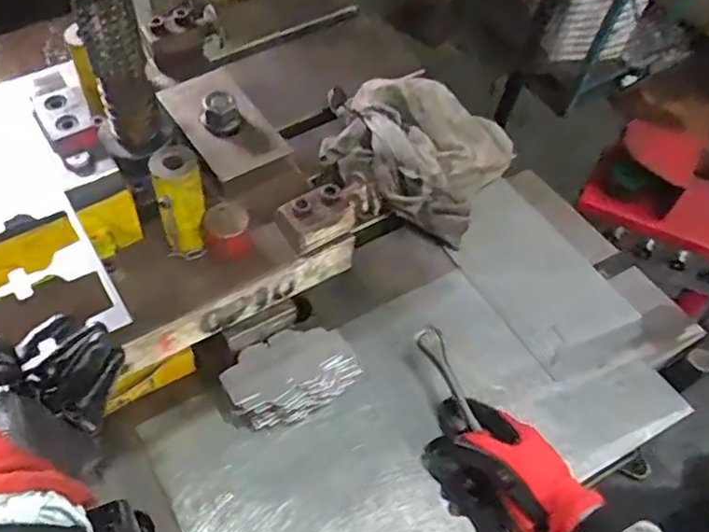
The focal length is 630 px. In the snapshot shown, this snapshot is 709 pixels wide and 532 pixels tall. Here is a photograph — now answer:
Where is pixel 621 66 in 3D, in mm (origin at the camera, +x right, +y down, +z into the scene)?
(1001, -749, 2648)

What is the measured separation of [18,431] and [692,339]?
2.334 feet

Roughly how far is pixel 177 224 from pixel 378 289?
27.7cm

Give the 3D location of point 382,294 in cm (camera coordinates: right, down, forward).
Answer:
(2.9, 3.4, 74.4)

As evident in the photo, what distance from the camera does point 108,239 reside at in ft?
1.84

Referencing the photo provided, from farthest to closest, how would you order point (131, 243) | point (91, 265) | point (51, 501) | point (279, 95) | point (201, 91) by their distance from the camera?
1. point (279, 95)
2. point (201, 91)
3. point (131, 243)
4. point (91, 265)
5. point (51, 501)

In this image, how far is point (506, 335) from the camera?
71.4 centimetres

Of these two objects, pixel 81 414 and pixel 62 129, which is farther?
pixel 62 129

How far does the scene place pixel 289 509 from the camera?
0.57m

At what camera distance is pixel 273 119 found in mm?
1099

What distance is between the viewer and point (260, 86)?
107.7cm

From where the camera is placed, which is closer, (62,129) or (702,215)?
(62,129)

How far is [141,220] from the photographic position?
587 mm

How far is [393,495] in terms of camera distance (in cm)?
59.0

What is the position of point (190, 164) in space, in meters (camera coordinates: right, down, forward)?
(-0.137, -0.083, 0.520)

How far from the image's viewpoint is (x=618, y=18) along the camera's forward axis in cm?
213.5

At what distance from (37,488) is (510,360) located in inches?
19.89

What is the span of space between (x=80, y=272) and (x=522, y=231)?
523 millimetres

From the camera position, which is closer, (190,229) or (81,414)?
(81,414)

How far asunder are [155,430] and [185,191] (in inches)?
9.51

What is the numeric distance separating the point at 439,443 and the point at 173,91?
46.0 centimetres

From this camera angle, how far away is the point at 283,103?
1086 mm

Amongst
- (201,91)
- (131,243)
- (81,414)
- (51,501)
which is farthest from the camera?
(201,91)
